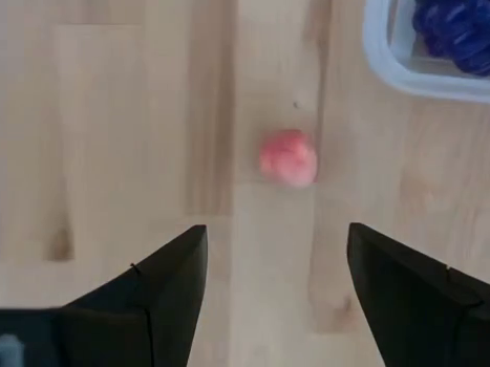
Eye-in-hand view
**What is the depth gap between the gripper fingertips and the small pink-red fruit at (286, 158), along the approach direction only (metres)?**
That'd be 0.059 metres.

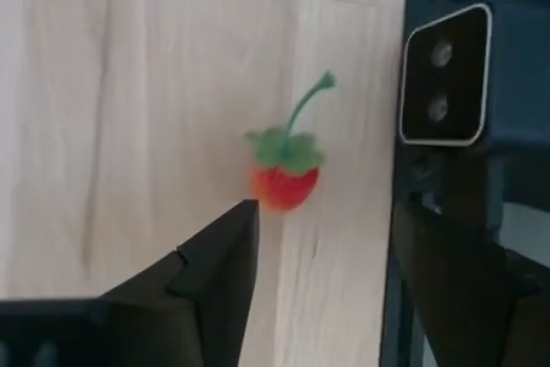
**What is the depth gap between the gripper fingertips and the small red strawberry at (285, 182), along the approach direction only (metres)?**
That'd be 0.029 metres.

